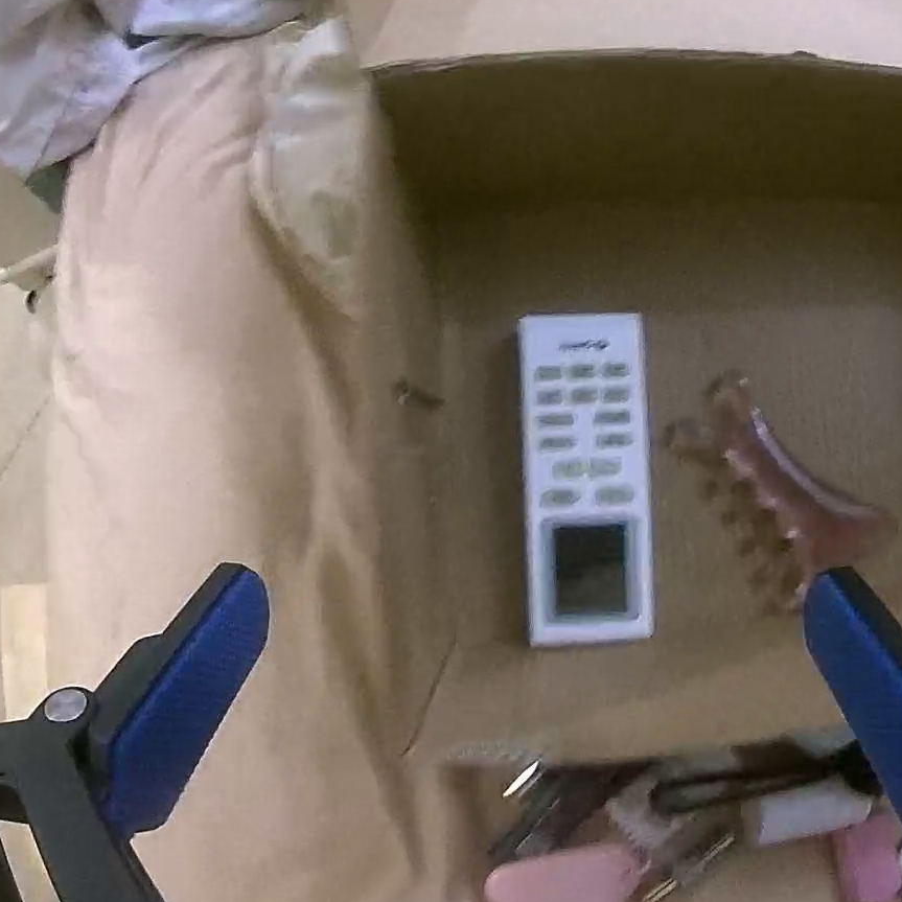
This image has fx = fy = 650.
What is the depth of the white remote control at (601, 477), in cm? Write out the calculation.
True size ≈ 4.6 cm
Edge pixels: (523, 481), (651, 476)
Size in pixels = sqrt((651 - 523)^2 + (481 - 476)^2) = 128 px
Depth = focal length * true size / size in pixels = 650 * 4.6 / 128 = 23.4 cm
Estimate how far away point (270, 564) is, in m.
0.243
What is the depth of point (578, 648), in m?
0.219
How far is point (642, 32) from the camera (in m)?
0.163
